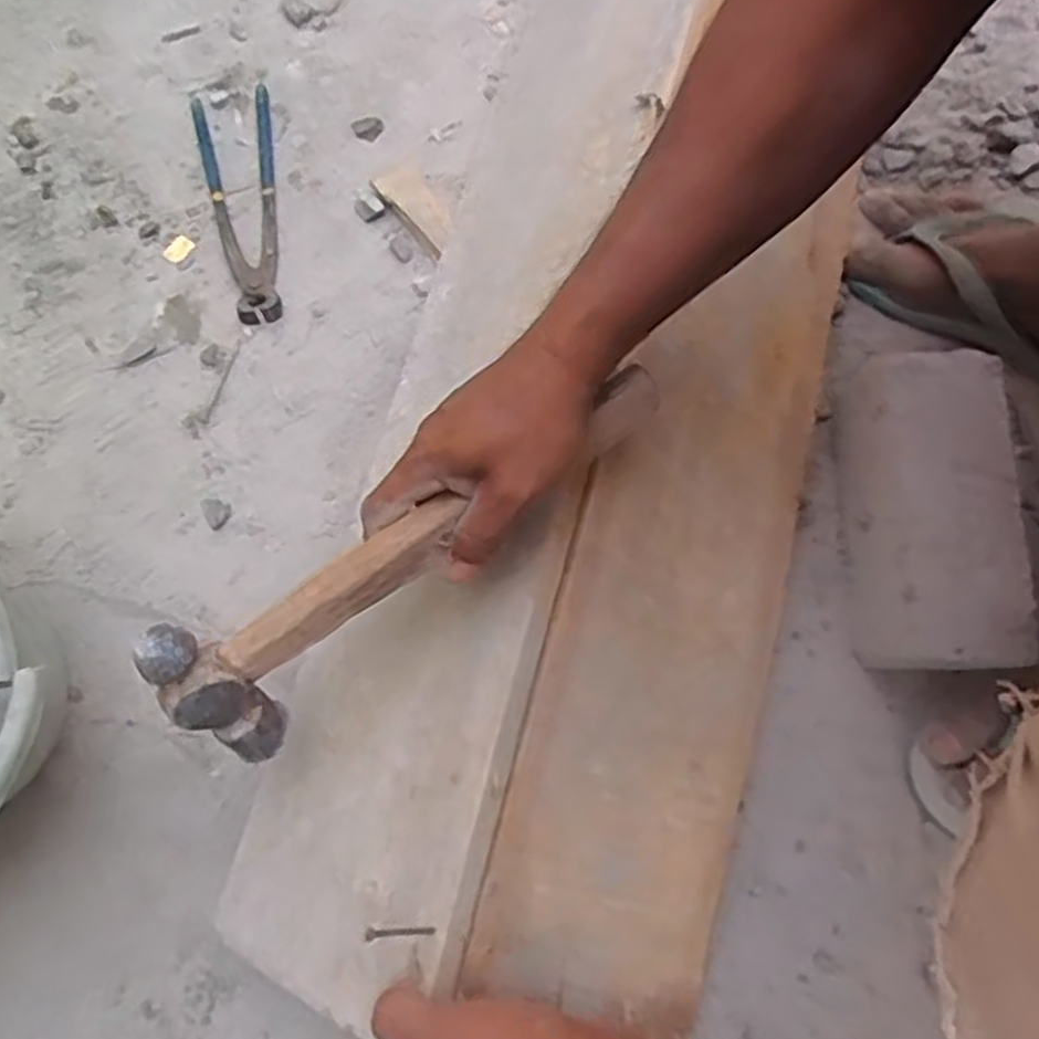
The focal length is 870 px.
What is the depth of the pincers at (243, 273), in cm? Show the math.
Edge pixels: (199, 98), (243, 325)
Real span ≈ 18.8 cm
Span in pixels = sqrt((243 - 199)^2 + (325 - 98)^2) = 231 px
Distance from the camera = focal length * real span / span in pixels = 870 * 18.8 / 231 = 70.8 cm
